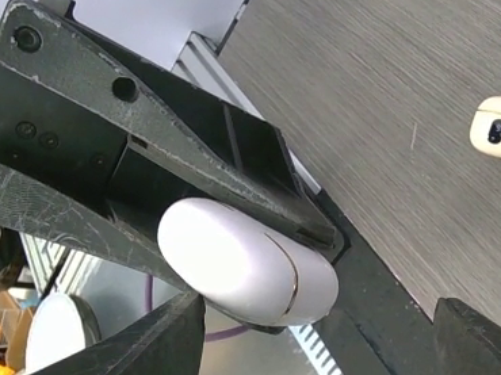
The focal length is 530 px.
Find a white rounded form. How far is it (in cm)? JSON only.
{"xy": [260, 275], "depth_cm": 14.1}
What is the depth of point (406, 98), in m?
0.478
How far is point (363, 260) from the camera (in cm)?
49.2
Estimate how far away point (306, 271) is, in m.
0.149
